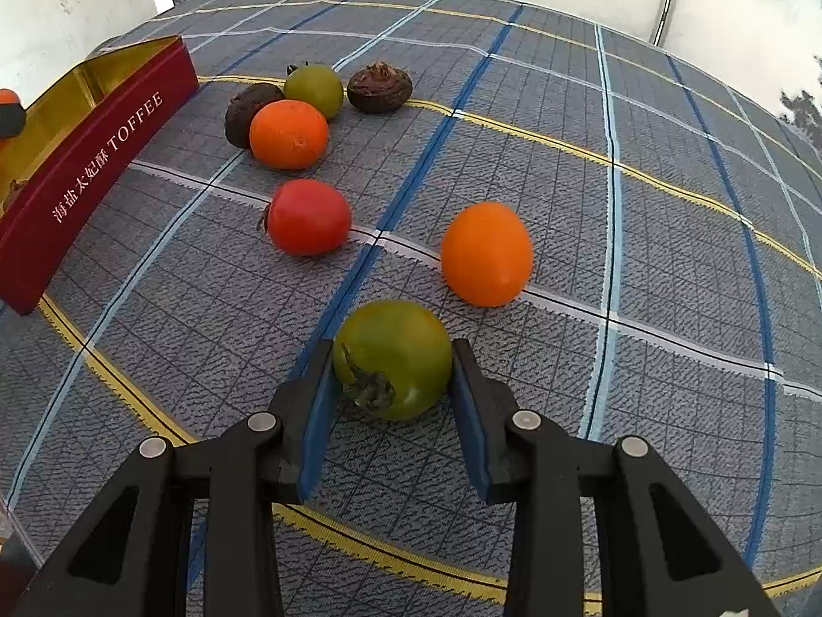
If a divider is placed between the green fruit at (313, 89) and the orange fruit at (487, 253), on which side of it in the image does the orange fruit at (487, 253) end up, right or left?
Right
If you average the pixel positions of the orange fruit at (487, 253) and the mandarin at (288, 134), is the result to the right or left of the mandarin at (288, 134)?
Right
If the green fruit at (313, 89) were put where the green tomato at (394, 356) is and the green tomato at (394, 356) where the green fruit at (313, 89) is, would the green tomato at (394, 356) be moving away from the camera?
Yes
